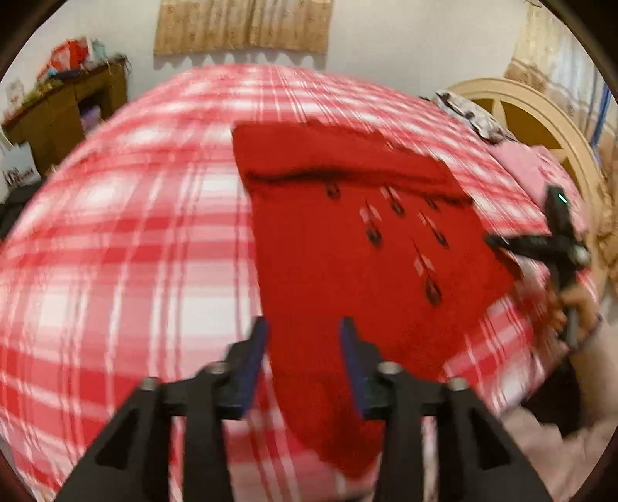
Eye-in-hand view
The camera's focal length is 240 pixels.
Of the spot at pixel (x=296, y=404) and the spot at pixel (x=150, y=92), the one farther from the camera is the spot at pixel (x=150, y=92).
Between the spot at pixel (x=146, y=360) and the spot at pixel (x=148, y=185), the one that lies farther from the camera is the spot at pixel (x=148, y=185).
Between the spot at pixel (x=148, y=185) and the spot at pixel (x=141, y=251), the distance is 10.6 centimetres.
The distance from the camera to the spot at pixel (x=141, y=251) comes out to 18.3 centimetres.
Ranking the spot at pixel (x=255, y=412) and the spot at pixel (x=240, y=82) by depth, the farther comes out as the spot at pixel (x=240, y=82).
